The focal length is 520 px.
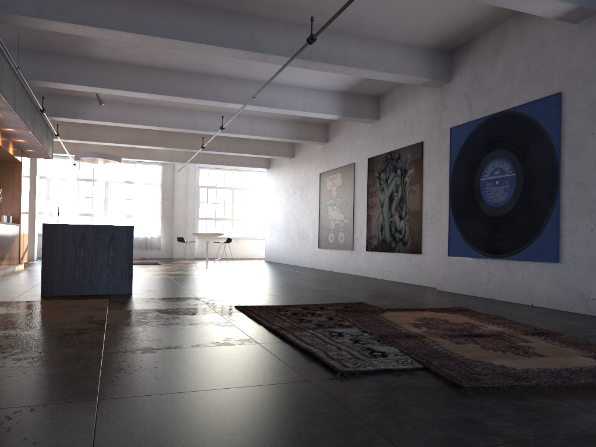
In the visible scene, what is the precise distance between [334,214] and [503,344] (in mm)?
9658

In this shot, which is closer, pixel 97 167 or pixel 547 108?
pixel 547 108

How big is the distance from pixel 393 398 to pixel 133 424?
1.25 m

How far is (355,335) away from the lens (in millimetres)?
4250

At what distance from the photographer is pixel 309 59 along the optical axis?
7647mm

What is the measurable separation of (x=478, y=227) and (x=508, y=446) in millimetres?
6038

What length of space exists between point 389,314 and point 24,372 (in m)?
3.51

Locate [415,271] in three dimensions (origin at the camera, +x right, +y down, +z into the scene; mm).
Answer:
(1824, 699, 9799)

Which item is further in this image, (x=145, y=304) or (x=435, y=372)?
(x=145, y=304)

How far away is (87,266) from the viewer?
23.1 feet

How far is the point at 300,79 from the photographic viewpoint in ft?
33.3

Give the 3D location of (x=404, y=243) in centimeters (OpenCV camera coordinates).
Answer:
(167, 17, 1021)

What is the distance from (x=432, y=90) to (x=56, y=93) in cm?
822

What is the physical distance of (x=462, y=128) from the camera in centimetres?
819

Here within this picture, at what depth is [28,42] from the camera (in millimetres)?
8453

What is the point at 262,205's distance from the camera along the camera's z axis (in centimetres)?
2237

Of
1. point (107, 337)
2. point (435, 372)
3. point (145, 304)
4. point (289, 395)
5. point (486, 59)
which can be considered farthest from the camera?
point (486, 59)

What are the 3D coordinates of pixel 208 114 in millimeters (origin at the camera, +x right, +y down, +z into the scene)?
(-2790, -2986, 12842)

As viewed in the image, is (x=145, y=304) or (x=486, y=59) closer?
(x=145, y=304)

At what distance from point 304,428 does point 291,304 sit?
4.20 meters

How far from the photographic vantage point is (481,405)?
255cm

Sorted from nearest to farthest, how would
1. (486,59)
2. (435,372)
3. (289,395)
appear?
(289,395) → (435,372) → (486,59)

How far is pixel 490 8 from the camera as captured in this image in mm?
6936
